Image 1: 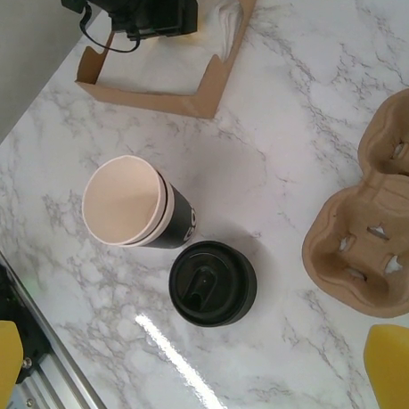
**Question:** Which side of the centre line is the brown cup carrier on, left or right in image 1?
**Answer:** Right.

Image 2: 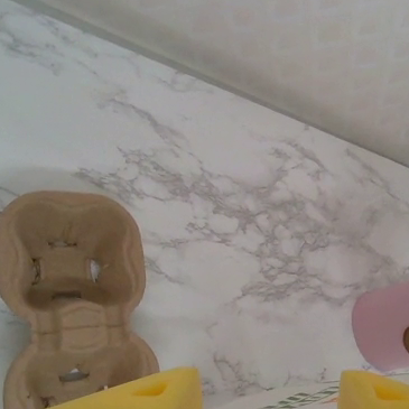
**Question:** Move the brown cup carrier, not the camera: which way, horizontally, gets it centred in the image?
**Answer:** Right.

